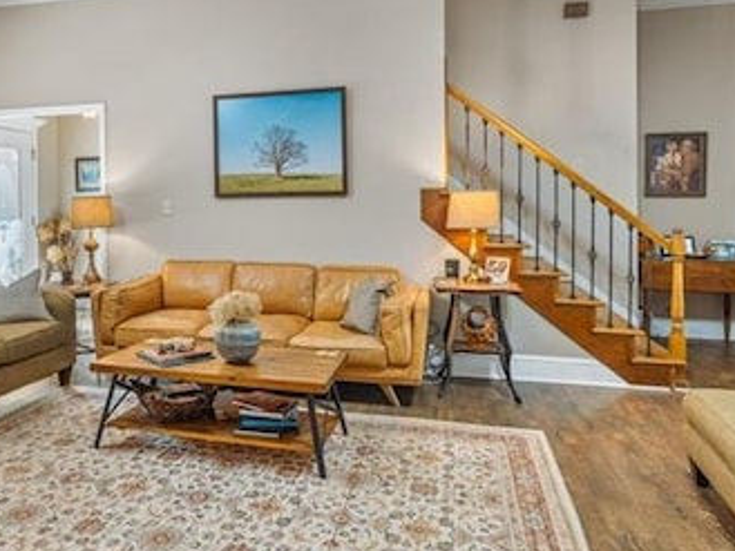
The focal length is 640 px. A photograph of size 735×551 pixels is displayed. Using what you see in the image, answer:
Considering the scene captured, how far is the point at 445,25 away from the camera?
5056 mm

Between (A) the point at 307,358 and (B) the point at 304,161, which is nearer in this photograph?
(A) the point at 307,358

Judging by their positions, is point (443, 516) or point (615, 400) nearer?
point (443, 516)

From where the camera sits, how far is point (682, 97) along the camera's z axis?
6178mm

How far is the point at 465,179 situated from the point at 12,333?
11.7 ft

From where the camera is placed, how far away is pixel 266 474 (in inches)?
119

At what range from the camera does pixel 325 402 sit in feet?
12.6

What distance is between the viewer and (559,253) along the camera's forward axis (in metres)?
5.54

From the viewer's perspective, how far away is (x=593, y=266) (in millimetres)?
5140

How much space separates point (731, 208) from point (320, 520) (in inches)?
204

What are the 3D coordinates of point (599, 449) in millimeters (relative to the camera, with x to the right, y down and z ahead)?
(1147, 868, 3586)

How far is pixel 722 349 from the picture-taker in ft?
19.6

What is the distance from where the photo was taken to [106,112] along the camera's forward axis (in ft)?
16.5

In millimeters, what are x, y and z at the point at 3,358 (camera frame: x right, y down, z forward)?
(-2145, 488, 3572)

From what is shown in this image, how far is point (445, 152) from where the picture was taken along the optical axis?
4.78 metres

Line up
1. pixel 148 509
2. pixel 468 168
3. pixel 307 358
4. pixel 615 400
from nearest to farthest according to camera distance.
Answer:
pixel 148 509
pixel 307 358
pixel 615 400
pixel 468 168

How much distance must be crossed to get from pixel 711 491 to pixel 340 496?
161cm

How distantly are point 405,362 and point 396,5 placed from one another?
256cm

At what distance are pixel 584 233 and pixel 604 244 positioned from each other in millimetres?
170

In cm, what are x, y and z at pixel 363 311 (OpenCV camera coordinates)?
(-5, 22, 422)

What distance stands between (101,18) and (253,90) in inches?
58.6

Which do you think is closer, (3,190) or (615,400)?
(615,400)

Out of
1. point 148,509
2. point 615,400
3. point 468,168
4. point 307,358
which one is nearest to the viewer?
point 148,509
